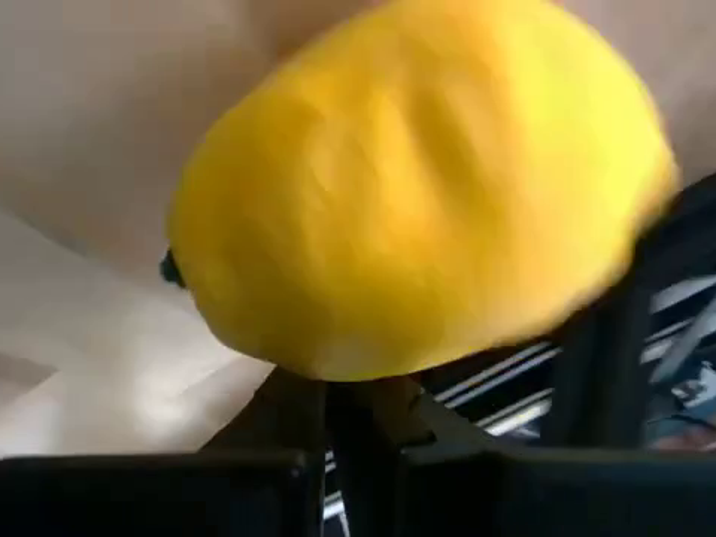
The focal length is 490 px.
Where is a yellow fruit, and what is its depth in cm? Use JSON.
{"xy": [428, 185], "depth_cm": 6.7}
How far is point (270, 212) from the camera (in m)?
0.068
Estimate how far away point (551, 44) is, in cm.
6.4
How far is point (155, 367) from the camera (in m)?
0.142
